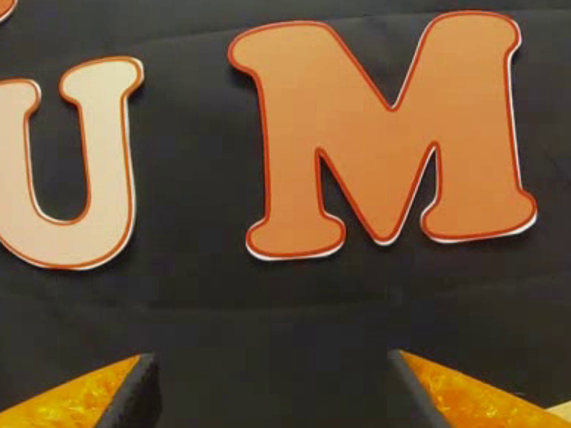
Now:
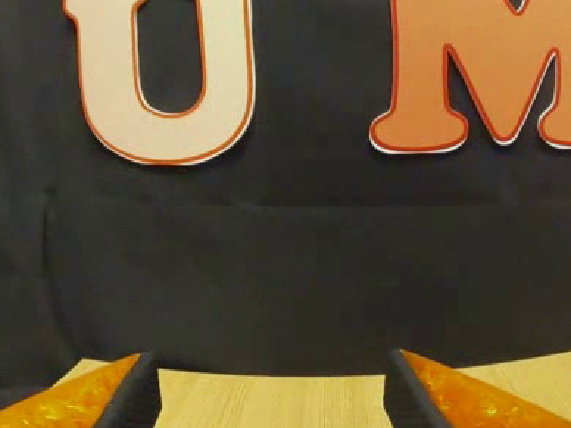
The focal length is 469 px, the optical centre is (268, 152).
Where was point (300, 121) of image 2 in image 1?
[182, 227]
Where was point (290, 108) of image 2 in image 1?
[171, 214]
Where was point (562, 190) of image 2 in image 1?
[454, 282]
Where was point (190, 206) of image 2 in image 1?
[88, 307]
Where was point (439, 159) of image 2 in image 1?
[318, 262]
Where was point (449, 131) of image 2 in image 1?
[326, 235]
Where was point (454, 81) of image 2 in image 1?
[327, 185]
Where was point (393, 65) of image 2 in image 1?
[265, 173]
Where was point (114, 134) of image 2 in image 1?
[13, 238]
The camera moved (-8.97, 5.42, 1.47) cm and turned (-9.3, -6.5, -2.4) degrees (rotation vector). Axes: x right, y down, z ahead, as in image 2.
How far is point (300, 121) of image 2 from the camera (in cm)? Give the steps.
Match in image 1: (182, 227)
Lens distortion: too large to triangulate
Depth ≈ 59.8 cm
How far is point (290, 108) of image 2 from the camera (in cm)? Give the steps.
Match in image 1: (171, 214)
Lens distortion: too large to triangulate
Depth ≈ 60.0 cm
